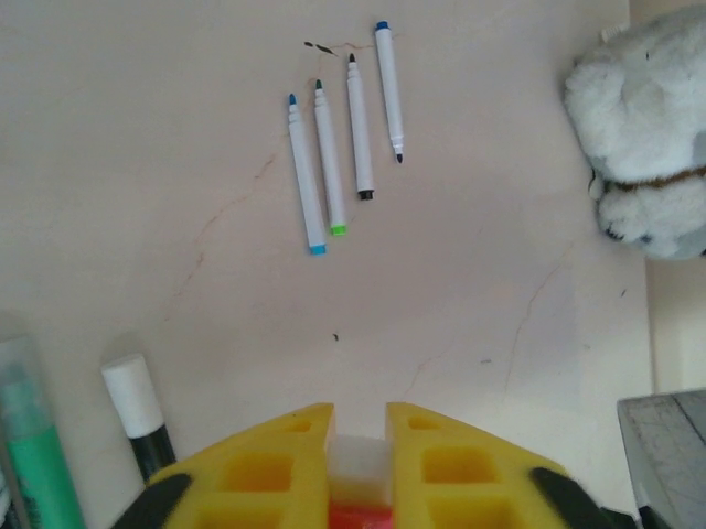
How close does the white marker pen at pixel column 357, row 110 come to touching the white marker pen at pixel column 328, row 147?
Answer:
0.014 meters
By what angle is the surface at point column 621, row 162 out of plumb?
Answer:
0 deg
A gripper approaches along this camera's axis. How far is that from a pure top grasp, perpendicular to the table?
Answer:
37 deg
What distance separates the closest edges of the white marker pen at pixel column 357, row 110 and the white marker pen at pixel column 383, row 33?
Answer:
0.021 meters
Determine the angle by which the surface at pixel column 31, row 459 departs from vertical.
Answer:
85 deg
